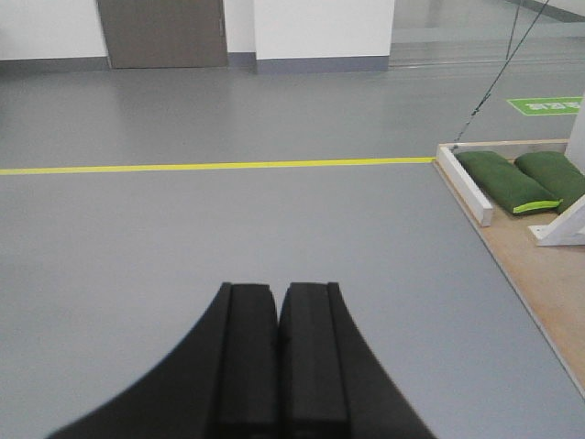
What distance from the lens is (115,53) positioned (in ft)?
11.217

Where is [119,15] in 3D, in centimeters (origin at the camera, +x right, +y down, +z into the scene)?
(-127.4, -150.9, 326.2)

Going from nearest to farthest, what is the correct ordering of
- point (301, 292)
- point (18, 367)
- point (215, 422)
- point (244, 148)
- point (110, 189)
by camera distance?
point (215, 422) < point (301, 292) < point (18, 367) < point (110, 189) < point (244, 148)

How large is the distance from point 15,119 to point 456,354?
2.709 m

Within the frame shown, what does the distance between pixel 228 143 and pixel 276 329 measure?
87.59 inches

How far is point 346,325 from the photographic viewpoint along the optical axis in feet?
0.411

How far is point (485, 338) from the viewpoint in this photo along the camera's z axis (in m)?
1.226

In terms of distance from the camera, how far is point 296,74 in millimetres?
3214

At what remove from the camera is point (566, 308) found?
1289 mm

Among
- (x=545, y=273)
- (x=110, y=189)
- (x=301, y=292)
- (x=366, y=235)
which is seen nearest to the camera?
(x=301, y=292)

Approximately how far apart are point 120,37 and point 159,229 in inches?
91.93

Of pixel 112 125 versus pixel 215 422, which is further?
pixel 112 125

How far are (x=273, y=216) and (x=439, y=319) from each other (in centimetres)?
71.2

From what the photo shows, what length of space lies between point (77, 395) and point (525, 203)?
1523 mm

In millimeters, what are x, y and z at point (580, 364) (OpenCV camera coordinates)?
(701, 352, 1138)

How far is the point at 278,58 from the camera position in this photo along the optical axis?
3.202 meters

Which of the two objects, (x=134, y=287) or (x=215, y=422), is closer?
(x=215, y=422)

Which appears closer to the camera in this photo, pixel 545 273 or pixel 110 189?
pixel 545 273

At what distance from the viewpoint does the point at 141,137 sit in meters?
2.389

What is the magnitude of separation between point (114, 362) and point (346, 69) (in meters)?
2.664

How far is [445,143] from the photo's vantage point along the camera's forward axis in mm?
2019

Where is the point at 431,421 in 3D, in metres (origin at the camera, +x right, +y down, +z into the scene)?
(0.307, 0.447, 1.039)

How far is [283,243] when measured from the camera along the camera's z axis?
5.202 ft
